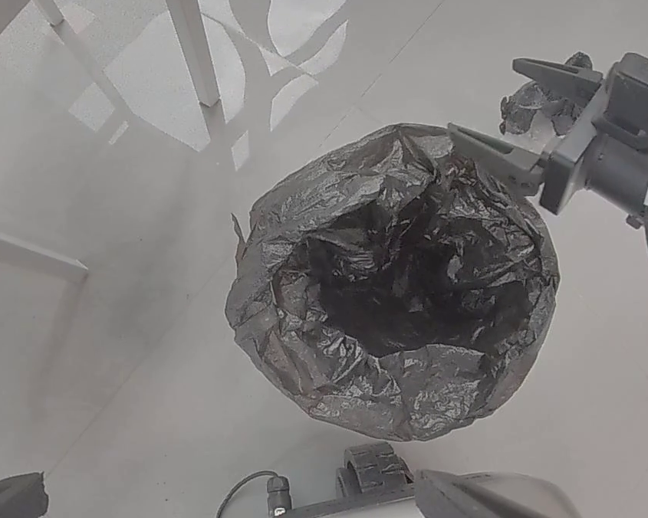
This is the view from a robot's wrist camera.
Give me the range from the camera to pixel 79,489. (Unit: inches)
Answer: Approximately 17.7 in.
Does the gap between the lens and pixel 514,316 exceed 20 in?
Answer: No
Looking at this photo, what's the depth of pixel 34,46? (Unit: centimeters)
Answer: Its depth is about 55.1 cm.
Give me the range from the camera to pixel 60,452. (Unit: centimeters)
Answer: I'd say 45.3 cm.
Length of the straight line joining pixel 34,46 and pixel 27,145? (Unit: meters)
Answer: I'd say 0.214 m.
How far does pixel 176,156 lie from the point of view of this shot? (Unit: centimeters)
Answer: Around 55.3 cm.
